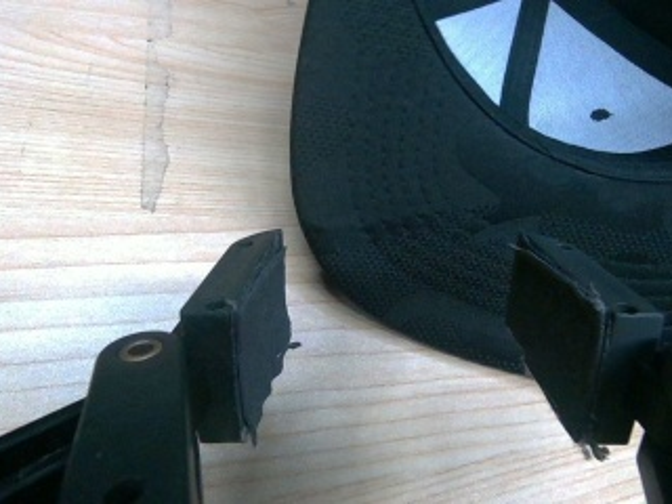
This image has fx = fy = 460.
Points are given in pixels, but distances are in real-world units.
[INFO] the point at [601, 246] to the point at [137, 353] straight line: 162 millimetres
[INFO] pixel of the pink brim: no pink brim visible
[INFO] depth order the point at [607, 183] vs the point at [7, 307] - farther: the point at [607, 183]
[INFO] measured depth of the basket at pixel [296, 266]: basket not found
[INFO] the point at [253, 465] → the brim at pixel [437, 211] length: 97 millimetres
